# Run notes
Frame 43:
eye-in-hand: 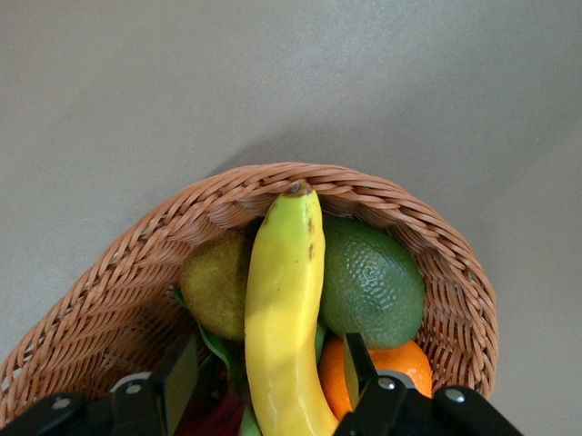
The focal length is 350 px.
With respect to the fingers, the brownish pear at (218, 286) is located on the left.
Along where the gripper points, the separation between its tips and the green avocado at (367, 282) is 2 cm.
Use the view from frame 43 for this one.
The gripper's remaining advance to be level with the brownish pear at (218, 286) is 3 cm.
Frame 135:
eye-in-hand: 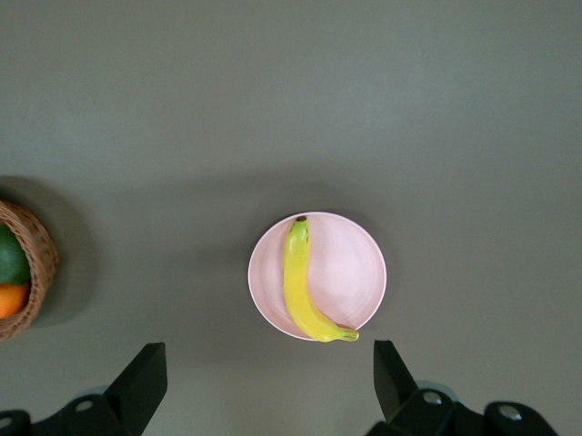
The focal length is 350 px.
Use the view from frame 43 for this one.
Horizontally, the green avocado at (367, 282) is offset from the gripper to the right.
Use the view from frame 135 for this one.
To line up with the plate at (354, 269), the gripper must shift right.
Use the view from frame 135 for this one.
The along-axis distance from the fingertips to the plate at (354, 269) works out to 34 cm.
